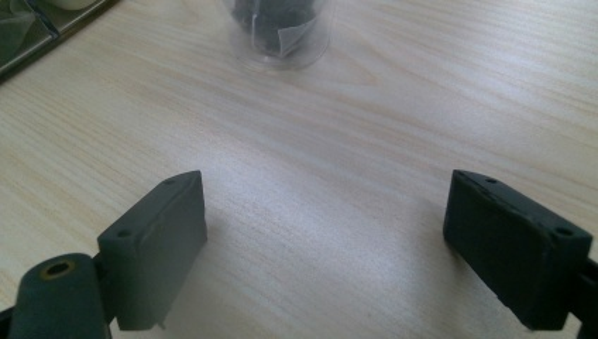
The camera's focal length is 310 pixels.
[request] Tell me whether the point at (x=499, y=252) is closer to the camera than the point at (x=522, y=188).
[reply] Yes.
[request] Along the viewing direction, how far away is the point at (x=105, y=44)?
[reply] Roughly 0.157 metres.
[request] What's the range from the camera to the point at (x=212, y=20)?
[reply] Roughly 0.164 metres.
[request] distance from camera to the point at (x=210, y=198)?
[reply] Roughly 0.117 metres.
